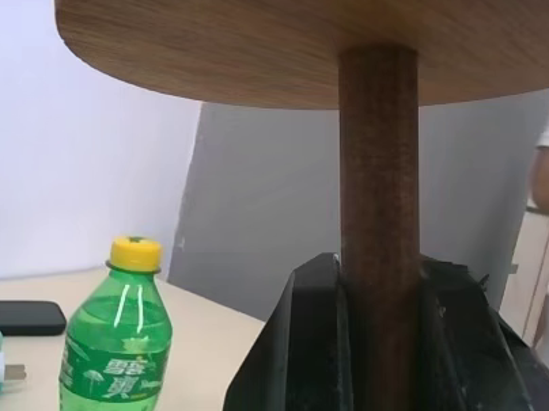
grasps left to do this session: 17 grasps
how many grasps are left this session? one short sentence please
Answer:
there are 17 grasps left.
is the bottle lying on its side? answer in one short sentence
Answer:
no, it's standing upright.
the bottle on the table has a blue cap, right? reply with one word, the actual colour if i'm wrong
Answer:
yellow
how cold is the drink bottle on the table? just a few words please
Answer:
can't tell from a photo
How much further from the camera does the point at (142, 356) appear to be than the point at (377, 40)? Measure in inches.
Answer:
9.1
